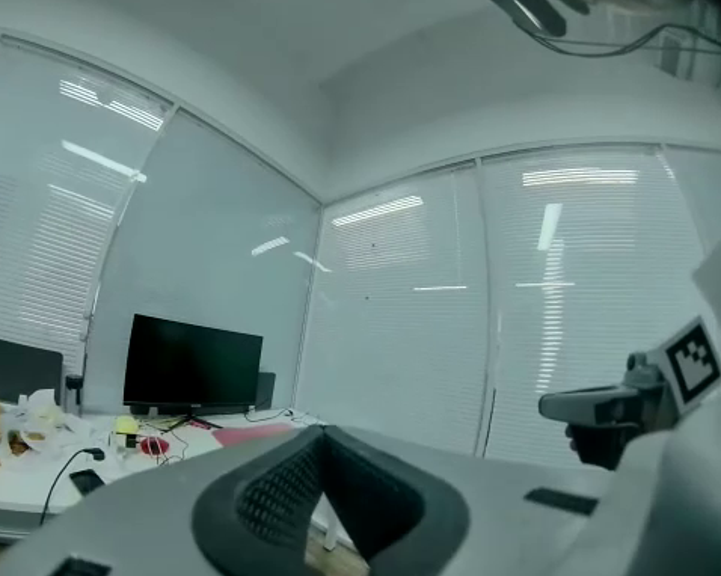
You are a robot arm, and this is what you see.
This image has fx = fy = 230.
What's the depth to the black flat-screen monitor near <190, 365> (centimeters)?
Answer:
75.5 cm
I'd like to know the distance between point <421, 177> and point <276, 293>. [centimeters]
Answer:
121.3 cm
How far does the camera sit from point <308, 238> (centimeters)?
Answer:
169.0 cm
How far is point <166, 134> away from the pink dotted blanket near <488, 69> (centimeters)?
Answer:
No pink dotted blanket visible
